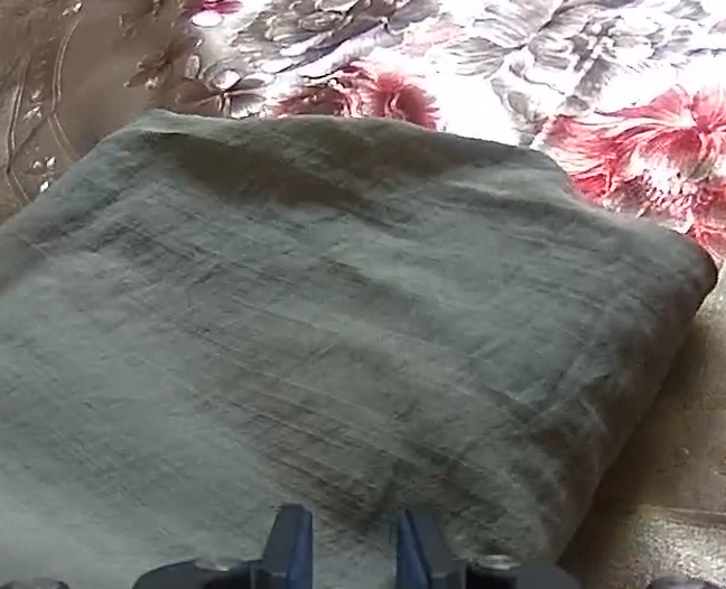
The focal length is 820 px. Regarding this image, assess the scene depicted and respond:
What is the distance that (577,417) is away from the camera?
0.527 feet

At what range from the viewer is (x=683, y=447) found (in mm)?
194

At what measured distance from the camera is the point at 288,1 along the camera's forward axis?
1.365 feet

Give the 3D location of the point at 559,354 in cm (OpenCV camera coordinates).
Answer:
(4.0, 1.2, 16.7)

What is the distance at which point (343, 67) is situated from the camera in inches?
13.84

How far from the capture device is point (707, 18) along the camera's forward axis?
314 mm

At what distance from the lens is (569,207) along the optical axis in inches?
7.56

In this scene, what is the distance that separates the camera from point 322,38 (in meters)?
0.38

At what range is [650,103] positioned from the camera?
0.940 ft

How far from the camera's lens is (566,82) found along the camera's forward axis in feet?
1.01
